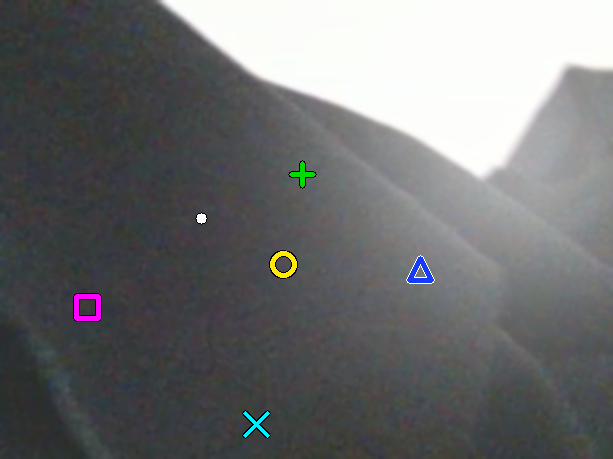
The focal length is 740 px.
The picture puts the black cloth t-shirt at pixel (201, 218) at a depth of nine centimetres.
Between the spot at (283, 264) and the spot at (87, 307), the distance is three centimetres.
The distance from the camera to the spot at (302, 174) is nine centimetres.
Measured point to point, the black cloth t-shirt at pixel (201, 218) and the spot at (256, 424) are three centimetres apart.
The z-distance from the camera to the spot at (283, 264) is nine centimetres.
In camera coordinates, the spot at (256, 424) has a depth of nine centimetres.
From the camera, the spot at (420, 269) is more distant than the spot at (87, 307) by three centimetres.
